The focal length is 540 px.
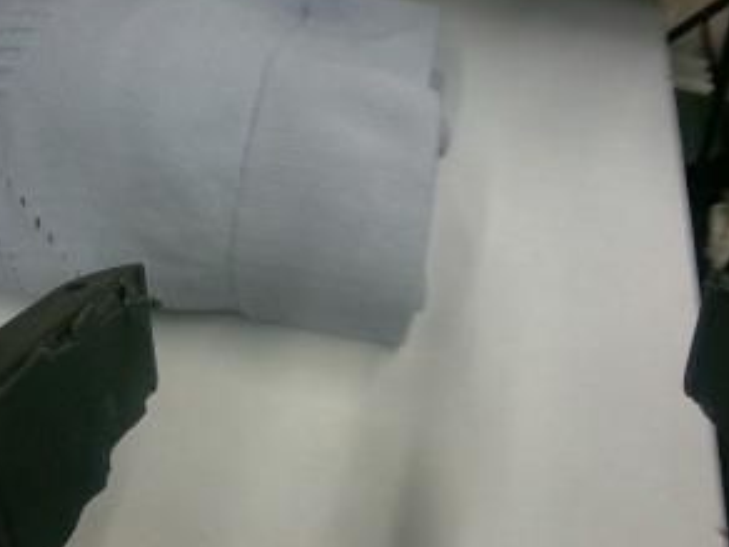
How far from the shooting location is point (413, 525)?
162mm

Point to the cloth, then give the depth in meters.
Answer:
(166, 143), 0.158 meters

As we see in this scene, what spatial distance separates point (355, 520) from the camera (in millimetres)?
163

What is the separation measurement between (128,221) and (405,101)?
0.305 ft

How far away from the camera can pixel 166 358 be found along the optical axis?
184 mm

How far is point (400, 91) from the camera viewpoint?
17.0 cm

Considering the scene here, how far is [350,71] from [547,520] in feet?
0.496

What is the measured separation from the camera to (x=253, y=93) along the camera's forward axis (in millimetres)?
162

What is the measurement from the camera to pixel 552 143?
232 millimetres

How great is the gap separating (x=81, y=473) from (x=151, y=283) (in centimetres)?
10.4

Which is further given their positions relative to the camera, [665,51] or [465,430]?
[665,51]

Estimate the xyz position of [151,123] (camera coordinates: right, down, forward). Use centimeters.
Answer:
(-6.2, -4.4, 15.8)

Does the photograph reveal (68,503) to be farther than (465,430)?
No

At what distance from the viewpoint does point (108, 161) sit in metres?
0.161

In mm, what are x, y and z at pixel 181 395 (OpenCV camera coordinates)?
(-60, 40, 178)

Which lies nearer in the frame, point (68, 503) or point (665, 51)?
point (68, 503)

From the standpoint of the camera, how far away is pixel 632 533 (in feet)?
0.534

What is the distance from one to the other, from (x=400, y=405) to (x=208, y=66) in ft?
0.402
